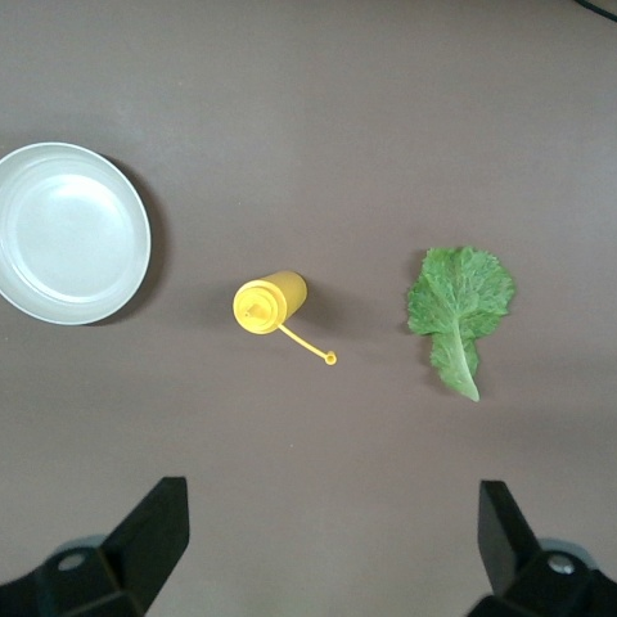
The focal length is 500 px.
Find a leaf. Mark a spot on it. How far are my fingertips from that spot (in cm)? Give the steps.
Where the fingertips would meet: pixel (338, 491), depth ≈ 16.4 cm
Leaf: pixel (463, 289), depth ≈ 55.4 cm
Ahead = object depth − fingertip depth = 55.4 − 16.4 = 39.0 cm
Right of the fingertips ≈ 11.3 cm
Down from the fingertips ≈ -8.3 cm
Straight-line distance = √(ahead² + right² + down²) = √(39.0² + 11.3² + (-8.3)²) = 41.4 cm
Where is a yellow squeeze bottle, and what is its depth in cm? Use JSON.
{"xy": [266, 301], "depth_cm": 42.4}
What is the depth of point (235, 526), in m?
0.63
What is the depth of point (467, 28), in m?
0.53
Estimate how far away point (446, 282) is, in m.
0.55
